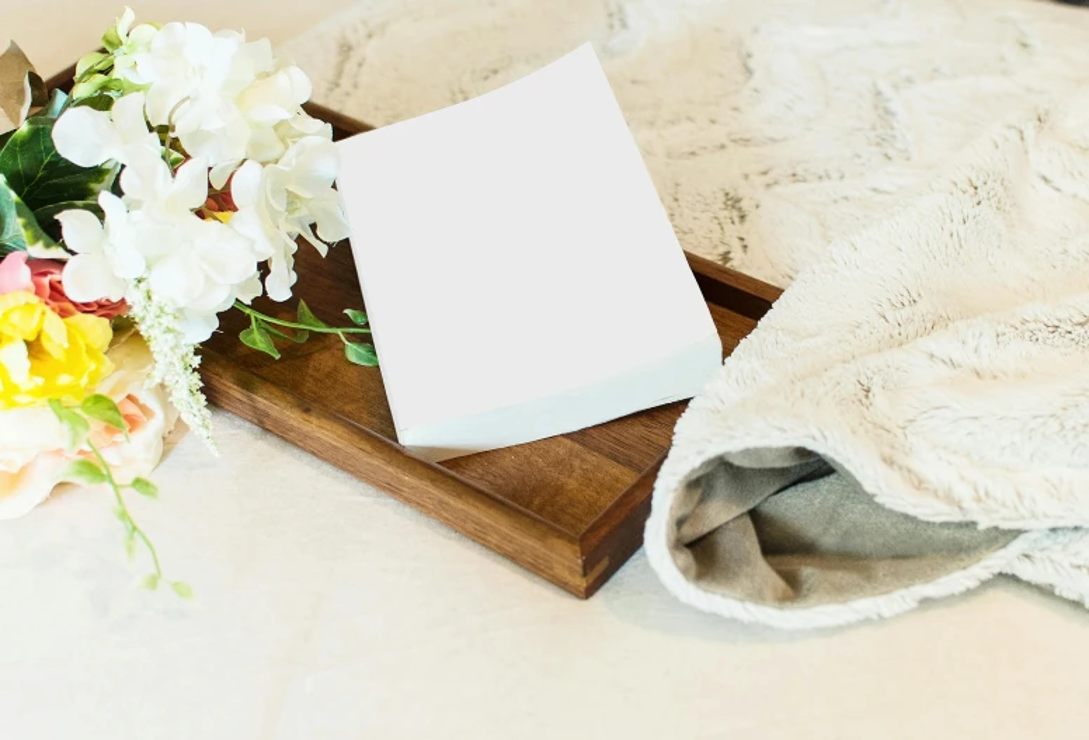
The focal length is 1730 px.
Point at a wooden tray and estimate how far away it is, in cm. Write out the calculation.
Position in the image: (483, 489)
Edge pixels: (202, 354), (651, 483)
Span in pixels = sqrt((651 - 202)**2 + (483 - 354)**2) = 467 px
True span ~ 29.2 cm
Distance = focal length * true span / span in pixels = 1730 * 29.2 / 467 = 108.2 cm
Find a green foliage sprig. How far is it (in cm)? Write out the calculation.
Position in the image: (107, 476)
Edge pixels: (55, 399), (183, 597)
Span in pixels = sqrt((183 - 55)**2 + (597 - 399)**2) = 236 px
True span ~ 13.5 cm
Distance = focal length * true span / span in pixels = 1730 * 13.5 / 236 = 99.0 cm
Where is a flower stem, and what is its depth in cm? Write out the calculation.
Position in the image: (298, 325)
Edge pixels: (235, 306), (368, 333)
Span in pixels = sqrt((368 - 235)**2 + (333 - 306)**2) = 136 px
True span ~ 8.7 cm
Distance = focal length * true span / span in pixels = 1730 * 8.7 / 136 = 110.7 cm
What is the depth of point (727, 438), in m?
0.985
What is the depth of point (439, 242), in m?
1.144
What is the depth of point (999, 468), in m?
0.999
